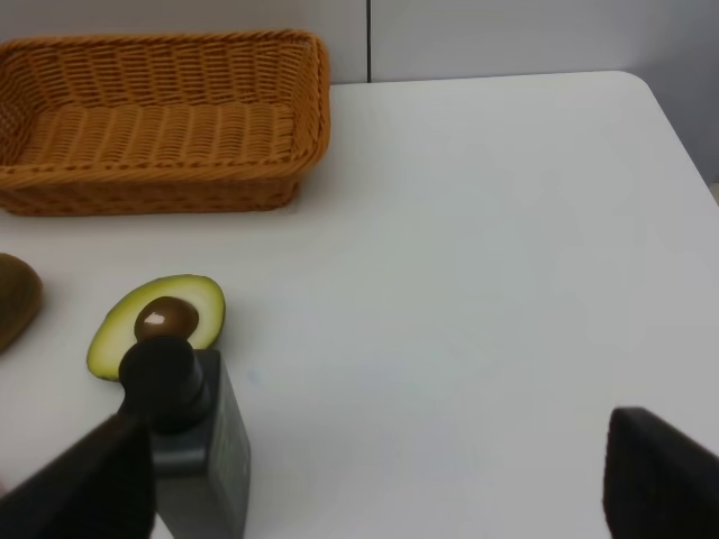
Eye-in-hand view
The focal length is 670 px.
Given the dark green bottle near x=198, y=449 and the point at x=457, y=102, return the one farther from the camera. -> point at x=457, y=102
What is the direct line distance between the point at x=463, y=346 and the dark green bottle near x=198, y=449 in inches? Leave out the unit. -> 8.4
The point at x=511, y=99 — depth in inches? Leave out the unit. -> 25.8
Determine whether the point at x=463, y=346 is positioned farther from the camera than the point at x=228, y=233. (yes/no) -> no
